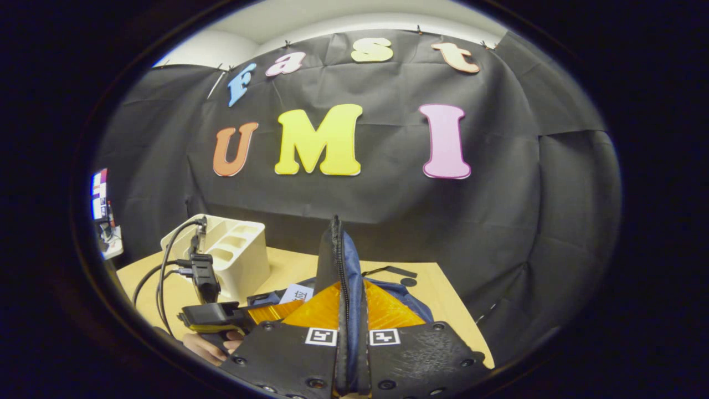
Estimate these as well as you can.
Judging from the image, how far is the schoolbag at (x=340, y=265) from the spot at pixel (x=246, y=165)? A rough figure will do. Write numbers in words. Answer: Eighty centimetres
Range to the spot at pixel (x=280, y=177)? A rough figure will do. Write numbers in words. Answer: Sixty-nine centimetres
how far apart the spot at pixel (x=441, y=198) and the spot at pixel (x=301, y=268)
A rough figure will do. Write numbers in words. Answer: Fifty-six centimetres
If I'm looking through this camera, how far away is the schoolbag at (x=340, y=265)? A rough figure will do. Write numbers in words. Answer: Fourteen centimetres
